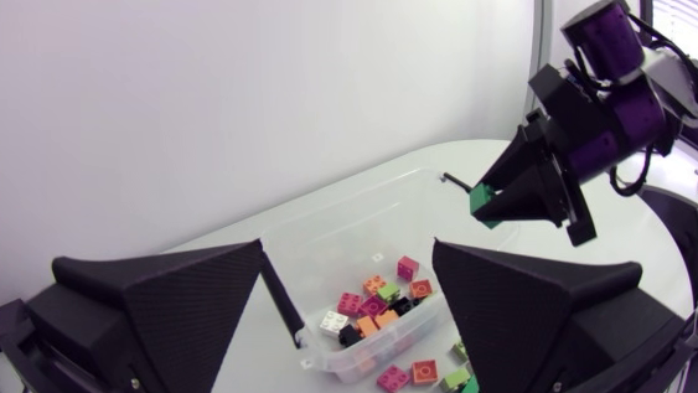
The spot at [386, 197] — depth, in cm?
39.9 cm

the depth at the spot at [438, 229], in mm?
433 mm

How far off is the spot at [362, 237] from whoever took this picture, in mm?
404 mm

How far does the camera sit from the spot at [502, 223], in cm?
32.5 cm

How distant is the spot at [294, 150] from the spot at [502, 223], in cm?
47.1 cm

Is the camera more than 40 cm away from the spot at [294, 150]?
yep

